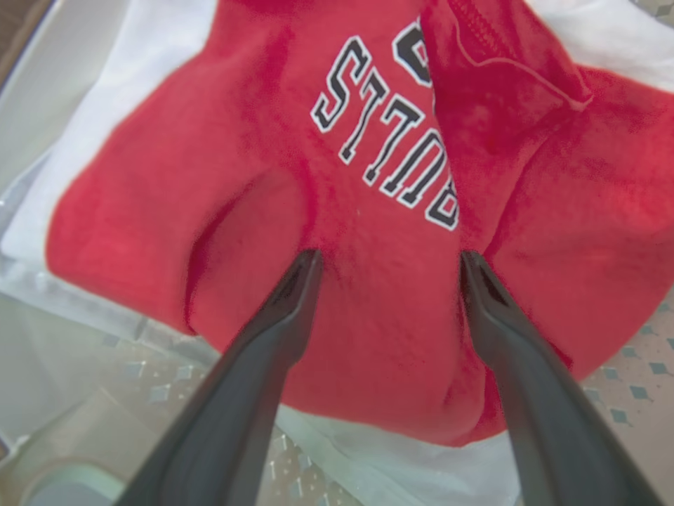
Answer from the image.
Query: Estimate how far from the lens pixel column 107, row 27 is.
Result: Estimated at 8.3 inches.
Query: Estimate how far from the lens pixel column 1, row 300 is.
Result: Estimated at 8.9 inches.
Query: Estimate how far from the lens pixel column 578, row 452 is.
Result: Estimated at 2.1 inches.
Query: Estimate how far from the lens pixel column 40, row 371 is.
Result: Estimated at 9.1 inches.
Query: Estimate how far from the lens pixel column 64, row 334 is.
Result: Estimated at 9.0 inches.
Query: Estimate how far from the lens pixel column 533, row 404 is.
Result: Estimated at 2.5 inches.
